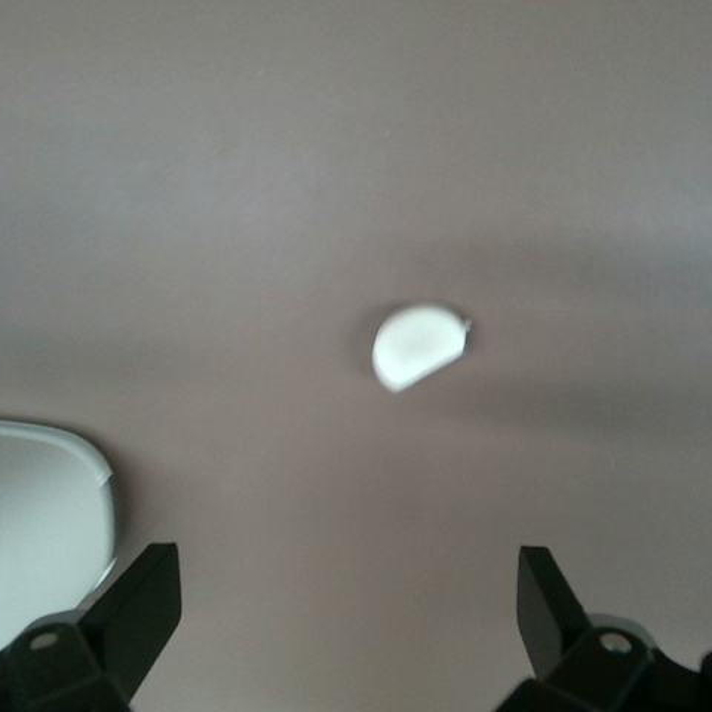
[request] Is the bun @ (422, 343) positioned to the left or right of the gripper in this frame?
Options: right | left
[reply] right
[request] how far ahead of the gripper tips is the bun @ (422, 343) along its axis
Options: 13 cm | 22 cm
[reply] 22 cm
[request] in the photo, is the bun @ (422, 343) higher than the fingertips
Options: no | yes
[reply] yes
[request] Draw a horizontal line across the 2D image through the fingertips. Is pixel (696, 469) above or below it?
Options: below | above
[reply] above
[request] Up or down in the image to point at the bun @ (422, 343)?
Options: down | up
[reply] up
